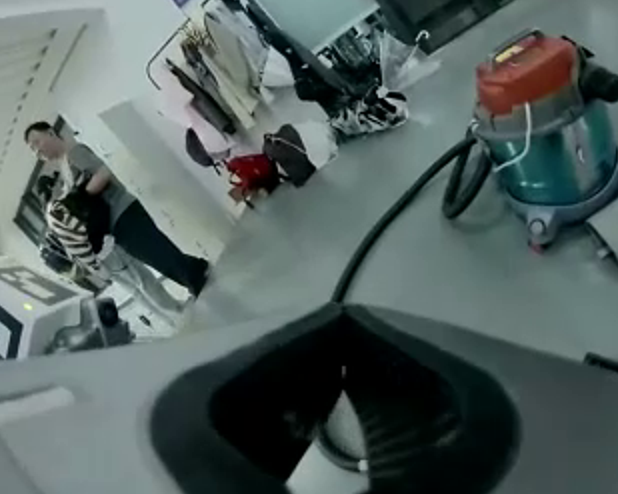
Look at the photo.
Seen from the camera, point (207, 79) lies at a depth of 6.9 ft.
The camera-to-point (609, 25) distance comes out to 2.5 ft.
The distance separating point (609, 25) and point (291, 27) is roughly 8.2 ft.
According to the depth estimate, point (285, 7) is 7.1 ft from the camera.
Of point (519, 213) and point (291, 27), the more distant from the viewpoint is point (291, 27).
